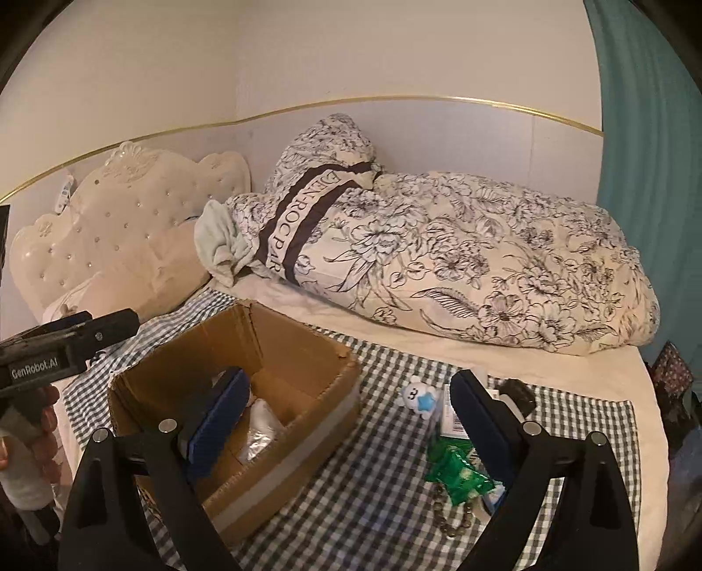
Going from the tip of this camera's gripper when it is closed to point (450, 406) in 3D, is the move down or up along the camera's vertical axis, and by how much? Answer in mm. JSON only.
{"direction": "down", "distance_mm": 99}

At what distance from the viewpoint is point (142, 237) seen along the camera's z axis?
1.065 m

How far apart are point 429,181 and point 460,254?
30.7 cm

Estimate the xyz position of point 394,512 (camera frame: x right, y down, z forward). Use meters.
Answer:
(0.054, 0.268, 0.252)

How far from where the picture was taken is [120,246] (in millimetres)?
962

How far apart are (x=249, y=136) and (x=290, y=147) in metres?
0.938

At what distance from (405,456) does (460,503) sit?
107mm

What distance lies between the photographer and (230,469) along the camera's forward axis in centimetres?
29.5

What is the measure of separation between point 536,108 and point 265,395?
1317mm

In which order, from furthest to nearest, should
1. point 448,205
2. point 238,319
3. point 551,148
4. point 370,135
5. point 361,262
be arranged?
point 370,135 → point 551,148 → point 448,205 → point 361,262 → point 238,319

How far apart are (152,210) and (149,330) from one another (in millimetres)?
938

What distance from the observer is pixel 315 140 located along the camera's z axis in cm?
83.8

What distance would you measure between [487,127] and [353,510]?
4.165ft

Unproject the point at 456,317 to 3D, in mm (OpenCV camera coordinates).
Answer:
(202, 43, 491)

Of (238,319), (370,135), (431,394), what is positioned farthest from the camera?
(370,135)

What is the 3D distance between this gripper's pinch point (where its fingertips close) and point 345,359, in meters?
0.182

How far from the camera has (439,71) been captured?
0.825 m

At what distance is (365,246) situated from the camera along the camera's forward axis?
55.1 centimetres

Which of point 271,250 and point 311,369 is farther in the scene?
point 271,250

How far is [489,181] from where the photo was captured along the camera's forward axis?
66.9 cm

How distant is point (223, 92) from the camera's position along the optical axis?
1279 millimetres

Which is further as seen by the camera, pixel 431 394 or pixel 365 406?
pixel 365 406

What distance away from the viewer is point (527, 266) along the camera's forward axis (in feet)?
1.604

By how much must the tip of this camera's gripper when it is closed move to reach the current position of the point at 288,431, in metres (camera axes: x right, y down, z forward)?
(-0.056, 0.086, 0.088)

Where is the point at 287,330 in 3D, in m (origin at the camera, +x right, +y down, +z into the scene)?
(-0.087, 0.048, 0.366)

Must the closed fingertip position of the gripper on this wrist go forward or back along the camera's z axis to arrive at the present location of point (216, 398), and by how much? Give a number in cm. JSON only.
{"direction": "back", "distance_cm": 4.6}

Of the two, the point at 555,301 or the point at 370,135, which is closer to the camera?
the point at 555,301
